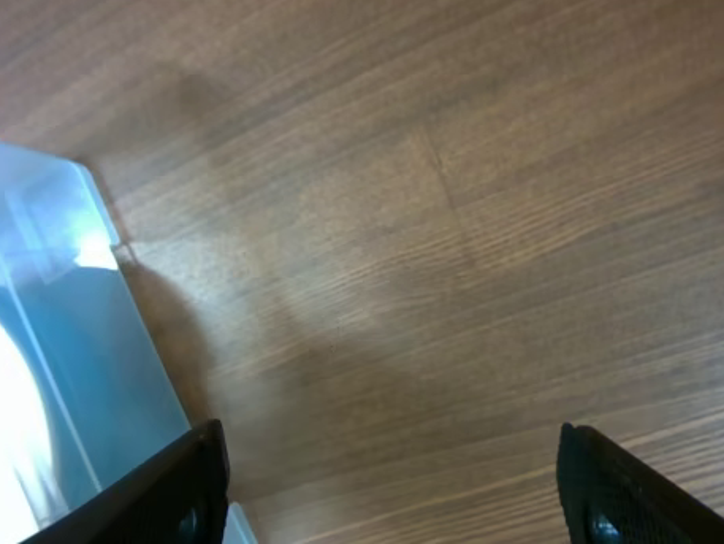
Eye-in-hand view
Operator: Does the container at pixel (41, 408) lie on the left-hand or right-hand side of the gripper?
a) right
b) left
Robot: b
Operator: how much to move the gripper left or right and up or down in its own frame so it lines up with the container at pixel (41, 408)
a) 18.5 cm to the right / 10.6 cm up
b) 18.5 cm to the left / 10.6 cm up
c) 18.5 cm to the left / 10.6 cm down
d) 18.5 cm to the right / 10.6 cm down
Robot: c
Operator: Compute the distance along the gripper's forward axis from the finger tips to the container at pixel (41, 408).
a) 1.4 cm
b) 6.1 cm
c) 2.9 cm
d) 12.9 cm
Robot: d
